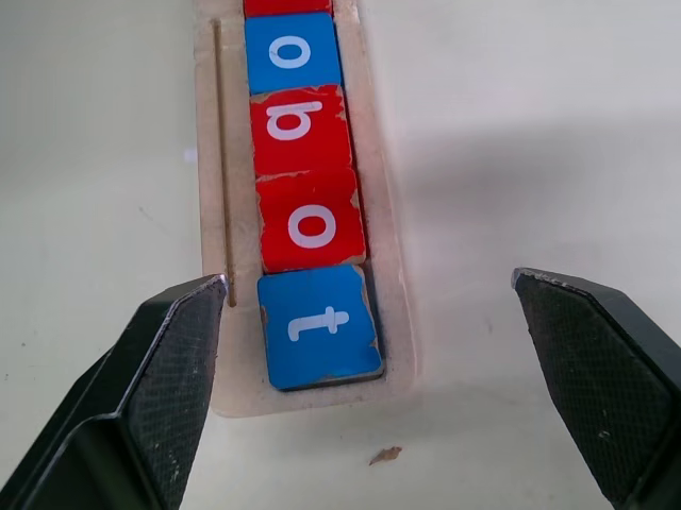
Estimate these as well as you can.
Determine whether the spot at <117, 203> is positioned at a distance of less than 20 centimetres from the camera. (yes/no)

yes

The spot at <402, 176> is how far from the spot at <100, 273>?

about 10.6 centimetres

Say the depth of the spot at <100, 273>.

about 13.7 centimetres

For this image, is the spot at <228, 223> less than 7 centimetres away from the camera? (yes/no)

no

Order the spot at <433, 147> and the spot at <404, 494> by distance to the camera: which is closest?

the spot at <404, 494>

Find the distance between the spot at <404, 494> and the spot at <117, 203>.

about 13.1 centimetres

